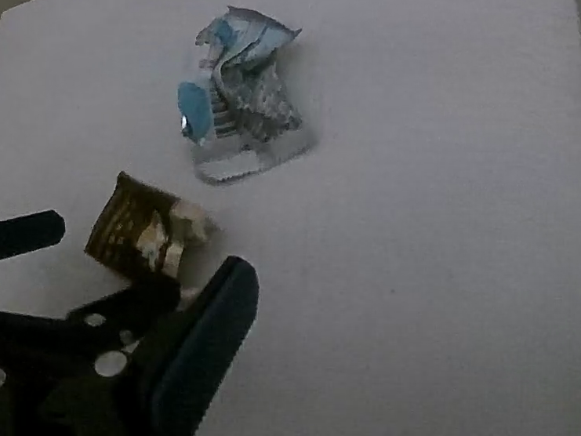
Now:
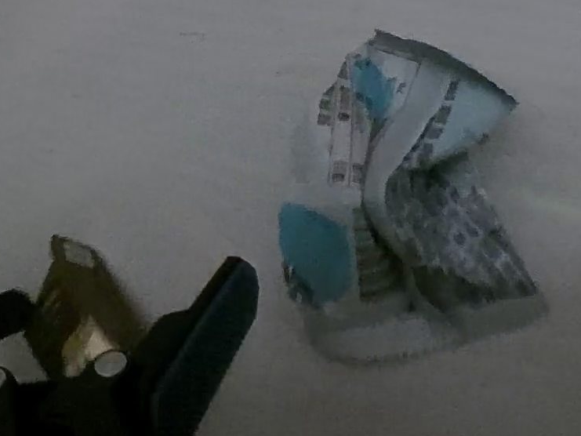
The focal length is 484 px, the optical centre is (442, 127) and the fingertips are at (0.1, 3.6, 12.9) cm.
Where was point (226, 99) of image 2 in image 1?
[162, 63]
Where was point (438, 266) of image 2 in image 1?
[248, 107]
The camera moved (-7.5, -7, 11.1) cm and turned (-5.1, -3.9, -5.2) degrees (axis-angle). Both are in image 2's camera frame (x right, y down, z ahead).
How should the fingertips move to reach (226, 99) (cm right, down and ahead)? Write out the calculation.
In image 1: (162, 63)
Lens distortion: too large to triangulate
Depth by eye ≈ 16.5 cm
Right of the camera ≈ -7.9 cm
Down from the camera ≈ -1.0 cm
From the fingertips = (right, down, depth) - fingertips = (-7.9, -1.0, 16.5) - (0.1, 3.6, 12.9) = (-8.0, -4.6, 3.6) cm
Would the fingertips close on that exact spot? no
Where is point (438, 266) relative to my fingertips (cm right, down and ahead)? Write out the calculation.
In image 1: (248, 107)
Lens distortion: small
Corrected for the turn = (248, 107) rotated by (5.1, 3.9, 5.2) degrees = (288, 49)
Disparity in y = 49 - 266 = -217 px
Pixels from centre = 49 - 127 = -78 px
Depth = (focal length × move down - pixels from centre × move ahead) / disparity = (484 × (-7) - (-78) × 11.1) / (-217) = (-3388 - (-865.8)) / (-217) = -2522.2 / (-217) = 11.6 cm
Right of the camera = (x - centre x) × depth / focal length = (438 - 442) × 11.6 / 484 = -0.1 cm
Down from the camera = (y - centre y) × depth / focal length = (266 - 127) × 11.6 / 484 = 3.3 cm
From the fingertips = (right, down, depth) - fingertips = (-0.1, 3.3, 11.6) - (0.1, 3.6, 12.9) = (-0.2, -0.3, -1.3) cm
Would the fingertips close on that exact spot? yes
